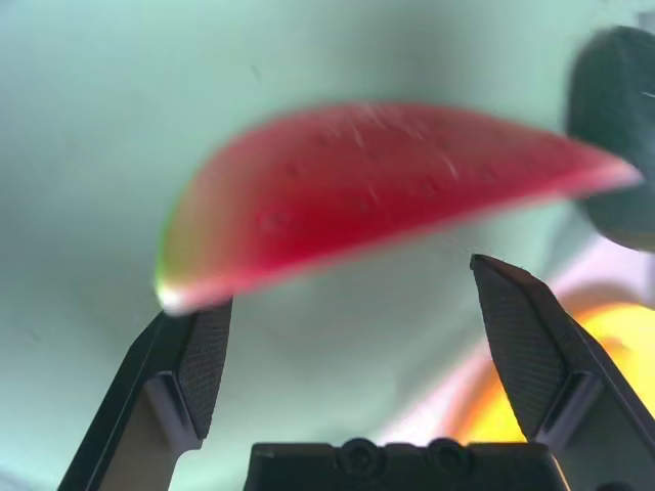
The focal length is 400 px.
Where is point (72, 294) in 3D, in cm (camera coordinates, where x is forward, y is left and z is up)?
(11.8, 7.4, -1.5)

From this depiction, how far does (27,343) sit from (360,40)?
0.139 meters

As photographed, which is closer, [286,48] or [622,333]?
[286,48]

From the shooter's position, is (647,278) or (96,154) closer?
(96,154)

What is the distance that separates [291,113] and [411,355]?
0.356 feet

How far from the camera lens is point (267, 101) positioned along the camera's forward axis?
124mm

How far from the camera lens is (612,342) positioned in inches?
8.18

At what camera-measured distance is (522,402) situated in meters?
0.092

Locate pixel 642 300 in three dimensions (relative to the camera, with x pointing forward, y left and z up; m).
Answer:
(0.220, -0.178, -0.031)

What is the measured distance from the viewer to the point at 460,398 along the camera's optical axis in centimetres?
18.6

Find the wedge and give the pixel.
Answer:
(379,194)

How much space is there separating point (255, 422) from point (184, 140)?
10.3 centimetres

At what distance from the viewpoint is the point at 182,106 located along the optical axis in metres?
0.116

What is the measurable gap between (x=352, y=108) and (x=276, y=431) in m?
0.121

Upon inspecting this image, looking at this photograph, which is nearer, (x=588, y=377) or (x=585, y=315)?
(x=588, y=377)

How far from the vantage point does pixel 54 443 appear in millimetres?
127

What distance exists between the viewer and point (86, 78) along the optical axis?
0.106 metres

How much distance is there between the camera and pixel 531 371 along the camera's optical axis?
0.088 m
